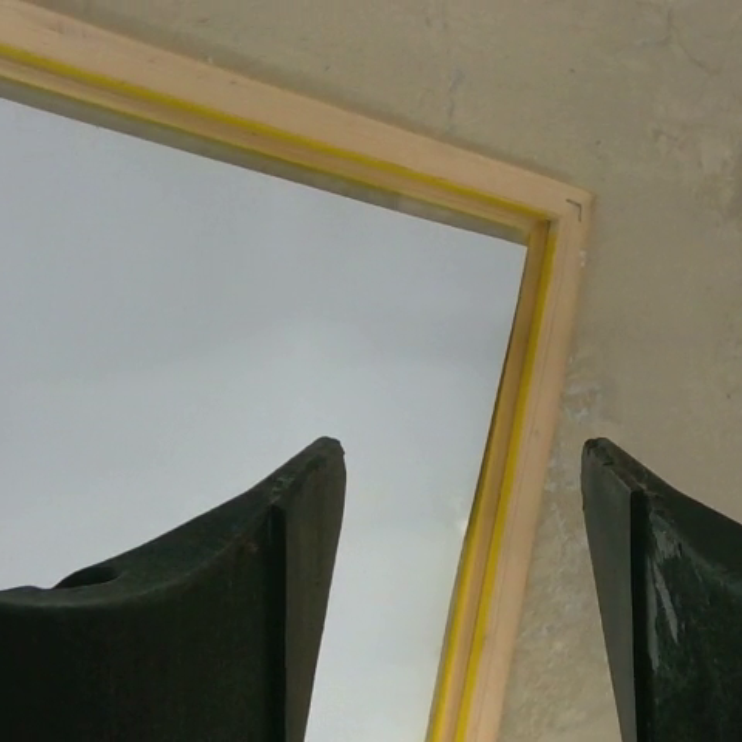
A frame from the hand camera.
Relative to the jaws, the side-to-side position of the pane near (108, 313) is 12 centimeters to the left.
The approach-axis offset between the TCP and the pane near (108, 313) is 8 centimeters.
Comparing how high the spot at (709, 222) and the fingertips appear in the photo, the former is higher.
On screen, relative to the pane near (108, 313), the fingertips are lower.
